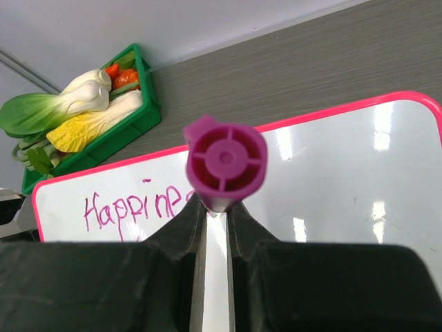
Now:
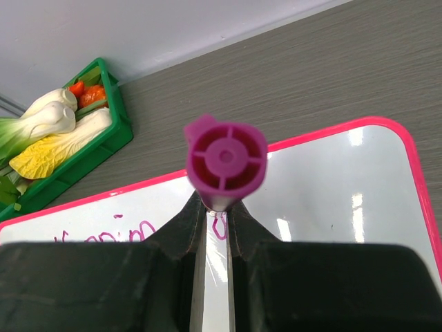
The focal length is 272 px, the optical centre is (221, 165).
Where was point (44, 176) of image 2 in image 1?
[76, 150]
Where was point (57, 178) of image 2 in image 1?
[88, 153]
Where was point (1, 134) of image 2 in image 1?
[41, 108]
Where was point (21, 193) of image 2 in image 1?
[54, 166]
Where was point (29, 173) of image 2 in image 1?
[63, 146]
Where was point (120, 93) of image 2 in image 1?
[151, 78]
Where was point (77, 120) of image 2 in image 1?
[110, 100]
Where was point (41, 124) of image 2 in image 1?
[77, 101]
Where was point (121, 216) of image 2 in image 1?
[149, 180]
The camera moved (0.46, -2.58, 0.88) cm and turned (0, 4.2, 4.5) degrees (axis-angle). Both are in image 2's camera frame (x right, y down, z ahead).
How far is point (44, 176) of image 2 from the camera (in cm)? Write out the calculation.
Match in image 1: (76, 150)
Lens distortion: small
Without the rotation = (76, 150) rotated by (0, -4.2, -4.5) degrees = (49, 162)
Parallax in y = 162 - 176 = -14 px
Pixels from centre = 162 - 165 = -3 px
Depth = (focal length * move down - pixels from centre * move ahead) / parallax = (272 * (-2.58) - (-3) * 0.88) / (-14) = (-701.76 - (-2.64)) / (-14) = -699.12 / (-14) = 49.9 cm
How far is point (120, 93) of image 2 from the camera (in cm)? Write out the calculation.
Match in image 1: (151, 78)
Lens distortion: small
Without the rotation = (151, 78) rotated by (0, -4.2, -4.5) degrees = (122, 83)
Parallax in y = 83 - 93 = -10 px
Pixels from centre = 83 - 165 = -82 px
Depth = (focal length * move down - pixels from centre * move ahead) / parallax = (272 * (-2.58) - (-82) * 0.88) / (-10) = (-701.76 - (-72.16)) / (-10) = -629.6 / (-10) = 63.0 cm
